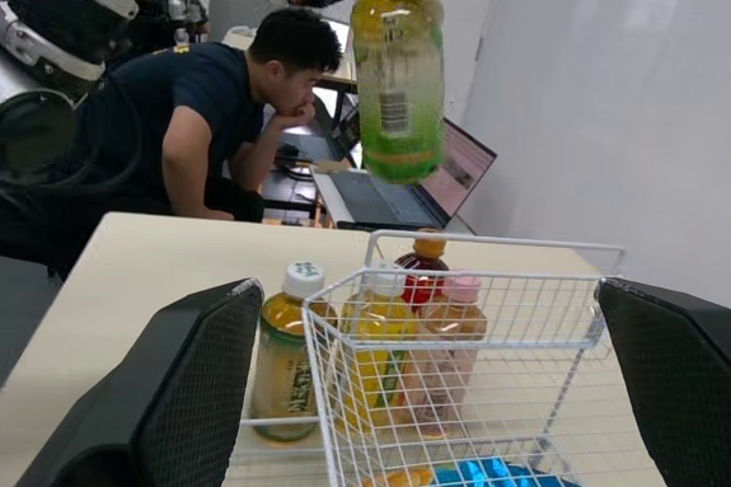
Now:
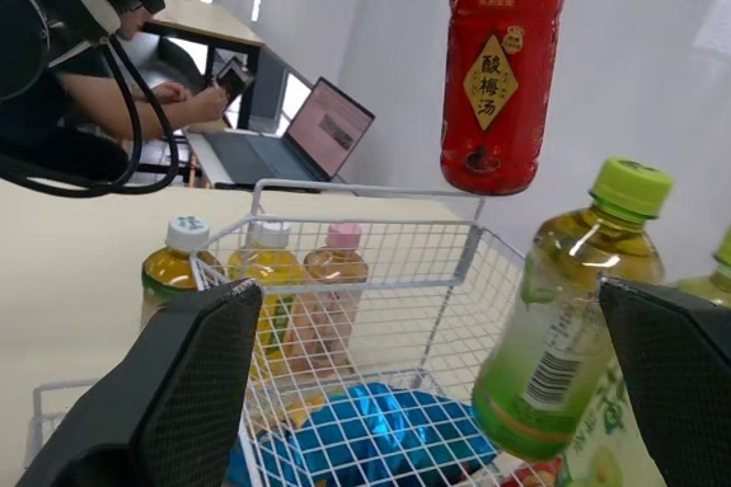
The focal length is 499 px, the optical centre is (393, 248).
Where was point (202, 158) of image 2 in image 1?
[327, 197]
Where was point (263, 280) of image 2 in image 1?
[375, 333]
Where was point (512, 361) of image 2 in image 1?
hidden
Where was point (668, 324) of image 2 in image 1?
on the gripper
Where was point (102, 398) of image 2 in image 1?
on the gripper
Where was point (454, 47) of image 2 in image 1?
moved
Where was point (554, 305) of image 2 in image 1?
out of view
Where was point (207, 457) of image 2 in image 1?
on the gripper
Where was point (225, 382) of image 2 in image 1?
on the gripper
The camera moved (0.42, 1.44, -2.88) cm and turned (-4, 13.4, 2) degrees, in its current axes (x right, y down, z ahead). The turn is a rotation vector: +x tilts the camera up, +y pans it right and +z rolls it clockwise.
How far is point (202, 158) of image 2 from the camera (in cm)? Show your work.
In image 1: (327, 197)
Lens distortion: small
Without the rotation = (327, 197) rotated by (4, -13.4, -2) degrees = (198, 162)
Disparity in x = 198 - 202 = -4 px, too small to triangulate
Estimated depth ≈ 114.7 cm
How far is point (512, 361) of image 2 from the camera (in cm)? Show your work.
In image 1: hidden, so can't triangulate
Estimated depth ≈ 24.0 cm
